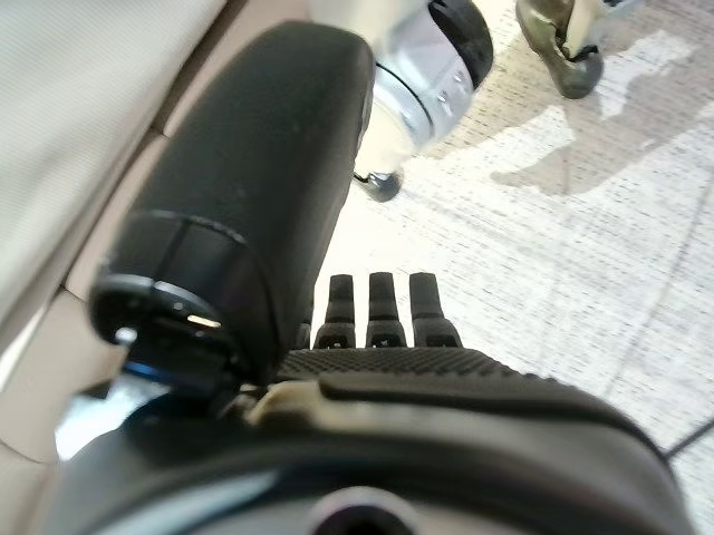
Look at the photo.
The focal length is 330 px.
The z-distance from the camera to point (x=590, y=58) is 44 centimeters.
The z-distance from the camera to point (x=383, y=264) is 53 centimeters.
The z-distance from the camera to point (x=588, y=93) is 47 centimeters.
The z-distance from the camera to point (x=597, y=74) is 45 centimeters.
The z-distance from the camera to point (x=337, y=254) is 55 centimeters.
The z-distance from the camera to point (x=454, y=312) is 50 centimeters.
